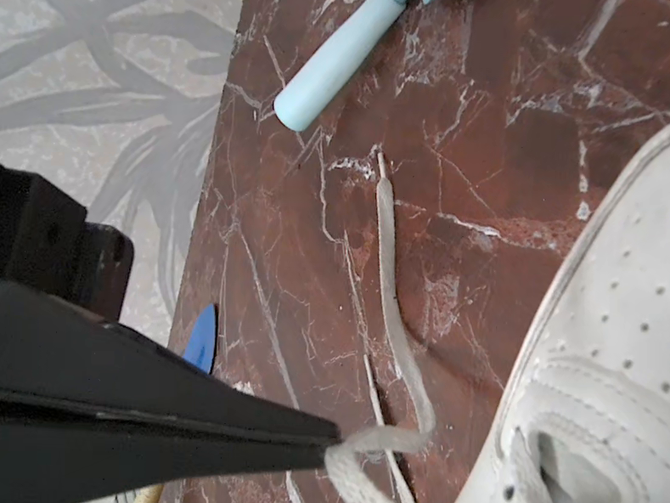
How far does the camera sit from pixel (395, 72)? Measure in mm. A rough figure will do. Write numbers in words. three hundred sixteen millimetres
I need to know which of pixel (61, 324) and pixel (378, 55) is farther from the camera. pixel (378, 55)
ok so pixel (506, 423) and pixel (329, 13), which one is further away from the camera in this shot pixel (329, 13)
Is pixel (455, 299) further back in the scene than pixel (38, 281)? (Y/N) Y
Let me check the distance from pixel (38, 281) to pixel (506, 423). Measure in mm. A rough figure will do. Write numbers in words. one hundred twenty-eight millimetres
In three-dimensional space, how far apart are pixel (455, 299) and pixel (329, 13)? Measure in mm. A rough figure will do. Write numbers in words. two hundred thirty-two millimetres
